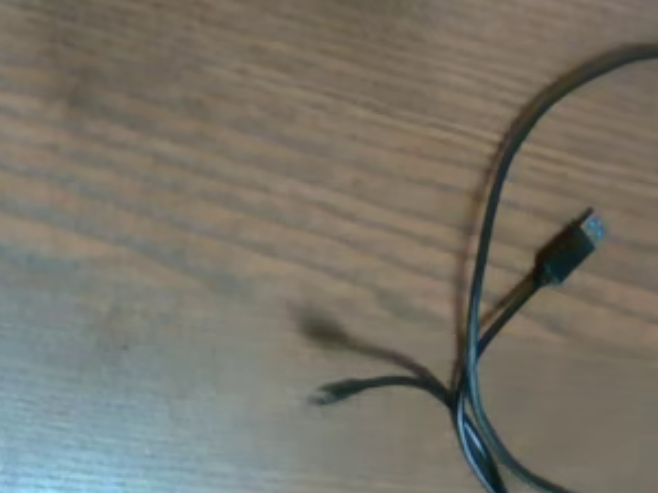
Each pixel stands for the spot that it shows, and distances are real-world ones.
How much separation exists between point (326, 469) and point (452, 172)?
0.492 feet

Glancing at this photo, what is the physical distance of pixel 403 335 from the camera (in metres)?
0.342

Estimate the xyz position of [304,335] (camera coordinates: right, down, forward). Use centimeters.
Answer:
(-1.2, 4.1, 32.4)

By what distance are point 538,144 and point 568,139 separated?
17 millimetres

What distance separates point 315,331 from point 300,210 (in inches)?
2.17

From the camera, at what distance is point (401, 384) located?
0.342 meters

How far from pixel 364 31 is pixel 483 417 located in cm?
19.0

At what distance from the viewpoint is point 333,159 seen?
32.6cm

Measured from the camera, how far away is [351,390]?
1.093ft

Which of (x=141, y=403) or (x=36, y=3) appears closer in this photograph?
(x=36, y=3)

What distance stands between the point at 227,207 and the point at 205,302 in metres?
0.042

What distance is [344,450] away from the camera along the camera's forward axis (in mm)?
333

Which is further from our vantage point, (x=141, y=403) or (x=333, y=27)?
(x=333, y=27)

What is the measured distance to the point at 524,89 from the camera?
0.359m

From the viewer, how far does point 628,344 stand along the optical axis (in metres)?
0.388

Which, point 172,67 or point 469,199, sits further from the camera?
point 469,199

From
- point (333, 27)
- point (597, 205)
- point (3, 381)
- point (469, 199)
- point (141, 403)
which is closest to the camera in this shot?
point (3, 381)

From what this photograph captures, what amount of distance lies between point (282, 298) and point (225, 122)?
0.081 m

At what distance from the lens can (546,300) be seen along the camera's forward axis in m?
0.369

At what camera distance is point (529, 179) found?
0.363 meters

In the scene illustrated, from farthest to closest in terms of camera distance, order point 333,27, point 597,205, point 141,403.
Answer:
point 597,205 > point 333,27 > point 141,403

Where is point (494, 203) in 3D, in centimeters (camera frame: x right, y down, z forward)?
(7.6, -1.9, 35.6)

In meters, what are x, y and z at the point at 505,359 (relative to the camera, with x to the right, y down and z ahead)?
(0.084, 0.056, 0.362)
